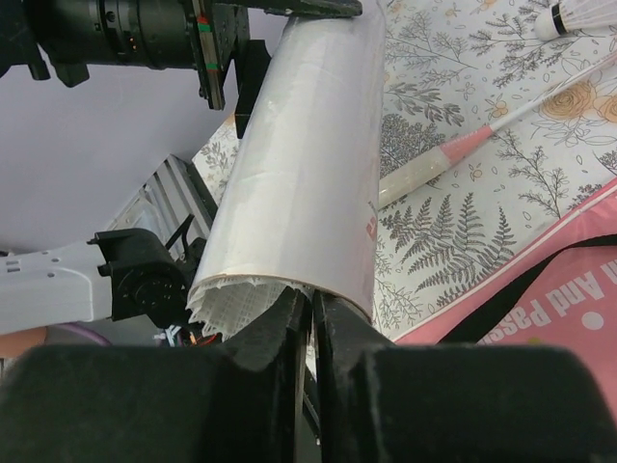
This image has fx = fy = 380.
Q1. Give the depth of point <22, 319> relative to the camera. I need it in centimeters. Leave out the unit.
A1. 30.4

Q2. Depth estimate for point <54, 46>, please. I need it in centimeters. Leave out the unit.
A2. 23.9

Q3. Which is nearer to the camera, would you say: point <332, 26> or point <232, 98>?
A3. point <332, 26>

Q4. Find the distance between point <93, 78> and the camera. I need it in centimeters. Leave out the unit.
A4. 51.7

